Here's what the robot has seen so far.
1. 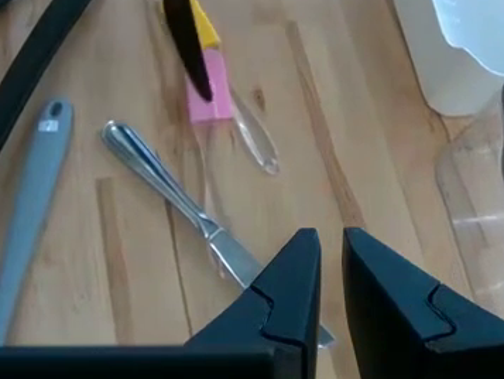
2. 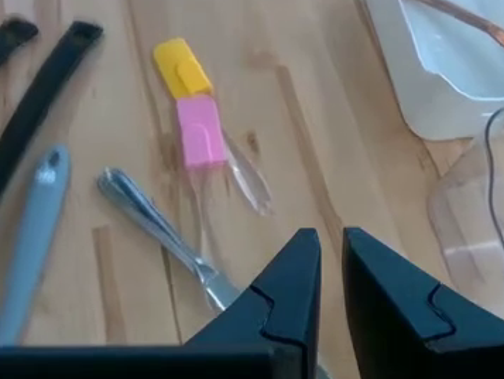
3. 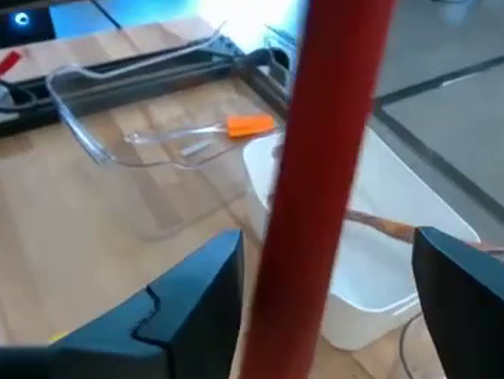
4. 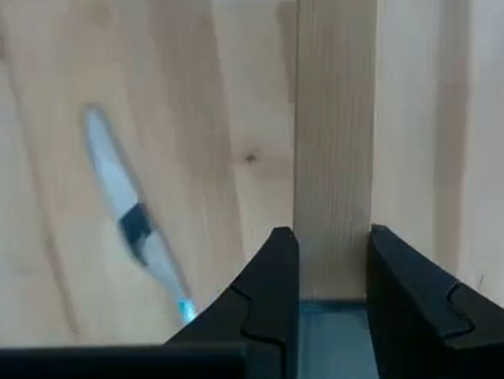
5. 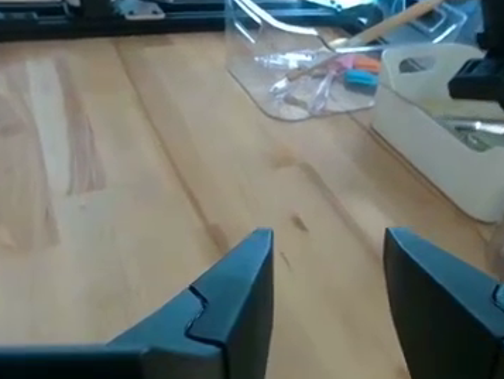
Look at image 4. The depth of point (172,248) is 0.246 metres.
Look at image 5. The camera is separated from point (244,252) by 0.093 metres.
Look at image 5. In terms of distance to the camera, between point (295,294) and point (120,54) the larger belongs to point (120,54).
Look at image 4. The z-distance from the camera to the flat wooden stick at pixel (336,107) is 0.098 metres.
